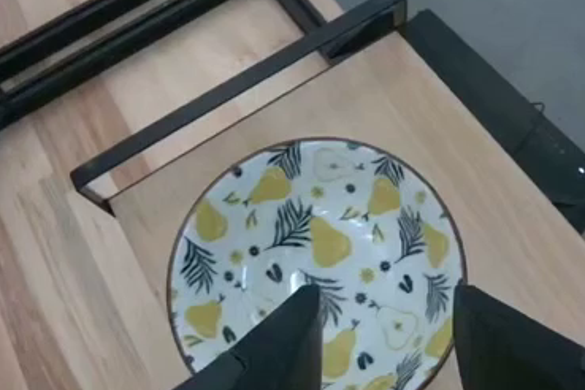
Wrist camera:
How much further along its pointing direction must the tool tip go to reach the level of the patterned bowl seen at (321, 216) (mm)? Digits only.
140
Please say whether the patterned bowl seen at (321, 216) lies to the right of the robot's hand. True or false?
false
